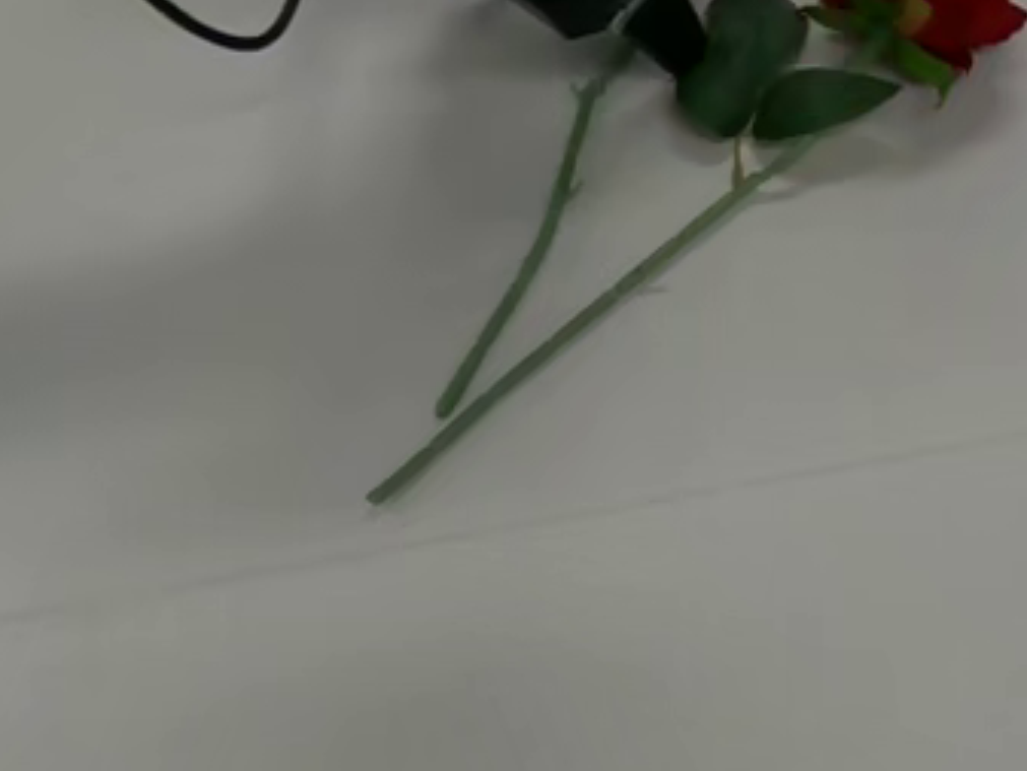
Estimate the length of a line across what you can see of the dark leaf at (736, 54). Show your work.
Actual size ≈ 3.4 cm
Edges: (707, 34), (772, 80)
Size in the image = √((772 - 707)² + (80 - 34)²) = 80 px
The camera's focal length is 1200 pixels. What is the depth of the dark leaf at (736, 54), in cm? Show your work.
Distance from the camera = focal length · actual size / size in the image = 1200 · 3.4 / 80 = 51.0 cm
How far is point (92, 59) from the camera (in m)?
0.561
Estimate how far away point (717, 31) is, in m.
0.500
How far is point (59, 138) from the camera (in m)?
0.541
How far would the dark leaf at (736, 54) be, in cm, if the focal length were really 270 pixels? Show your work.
Distance from the camera = focal length · actual size / size in the image = 270 · 3.4 / 80 = 11.5 cm
